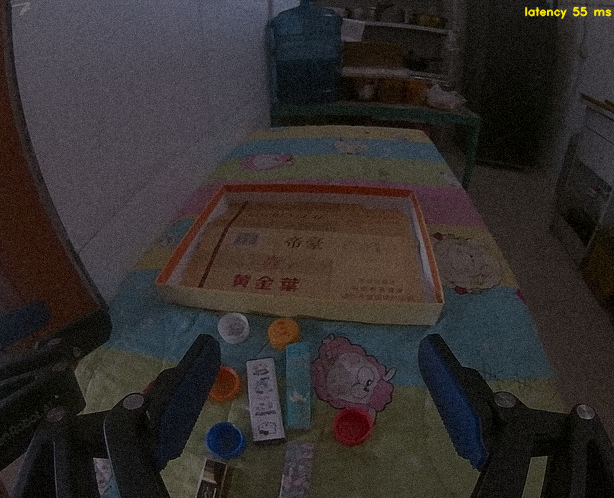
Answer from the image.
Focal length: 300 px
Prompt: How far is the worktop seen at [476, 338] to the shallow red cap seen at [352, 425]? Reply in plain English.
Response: It comes to 152 millimetres.

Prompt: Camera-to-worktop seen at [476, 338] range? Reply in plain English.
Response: It's 261 millimetres away.

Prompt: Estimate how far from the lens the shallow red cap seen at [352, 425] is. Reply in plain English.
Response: Looks like 208 millimetres.

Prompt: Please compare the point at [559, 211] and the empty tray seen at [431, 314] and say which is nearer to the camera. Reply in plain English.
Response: The empty tray seen at [431, 314], by the look of it.

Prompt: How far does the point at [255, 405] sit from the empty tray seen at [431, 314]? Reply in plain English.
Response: Approximately 179 millimetres.

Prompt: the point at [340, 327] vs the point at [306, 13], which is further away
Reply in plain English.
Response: The point at [306, 13] is farther.

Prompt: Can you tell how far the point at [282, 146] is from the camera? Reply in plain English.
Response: Estimated at 698 millimetres.

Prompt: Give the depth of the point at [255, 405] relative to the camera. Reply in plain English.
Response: Roughly 218 millimetres.

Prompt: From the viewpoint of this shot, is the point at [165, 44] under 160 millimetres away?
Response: No.

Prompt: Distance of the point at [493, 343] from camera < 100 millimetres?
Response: No.

